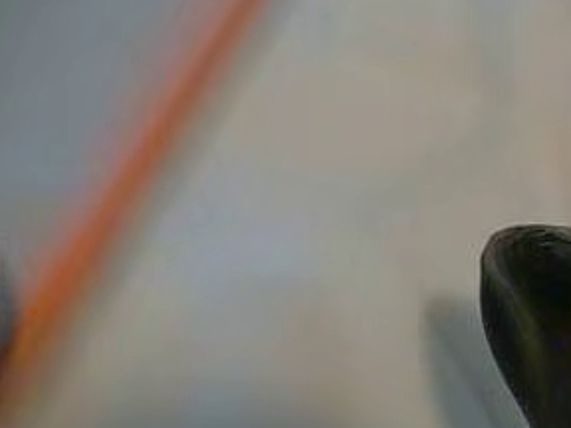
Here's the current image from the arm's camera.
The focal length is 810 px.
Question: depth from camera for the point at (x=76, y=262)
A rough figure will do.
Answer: Roughly 12 centimeters from the viewpoint.

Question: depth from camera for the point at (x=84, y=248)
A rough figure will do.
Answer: Roughly 12 centimeters from the viewpoint.

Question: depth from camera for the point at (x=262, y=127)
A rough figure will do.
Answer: Roughly 14 centimeters from the viewpoint.

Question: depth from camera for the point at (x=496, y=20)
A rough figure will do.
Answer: Roughly 16 centimeters from the viewpoint.

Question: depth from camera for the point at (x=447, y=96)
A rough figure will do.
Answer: Roughly 15 centimeters from the viewpoint.

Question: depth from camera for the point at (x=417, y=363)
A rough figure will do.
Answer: Roughly 13 centimeters from the viewpoint.

